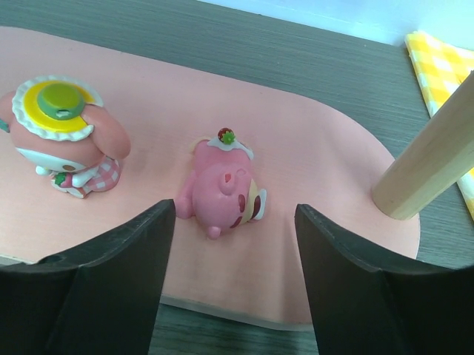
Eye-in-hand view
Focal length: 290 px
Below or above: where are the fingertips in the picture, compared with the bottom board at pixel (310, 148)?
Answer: below
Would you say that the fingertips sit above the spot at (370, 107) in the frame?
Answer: no
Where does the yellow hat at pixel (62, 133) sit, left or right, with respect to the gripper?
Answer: left
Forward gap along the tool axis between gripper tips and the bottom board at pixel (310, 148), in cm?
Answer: 7 centimetres
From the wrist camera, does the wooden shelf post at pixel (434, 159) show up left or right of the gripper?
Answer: right
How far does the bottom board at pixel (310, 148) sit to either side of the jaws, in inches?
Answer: right 2 inches
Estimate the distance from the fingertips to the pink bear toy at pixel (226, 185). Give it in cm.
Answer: 2 centimetres
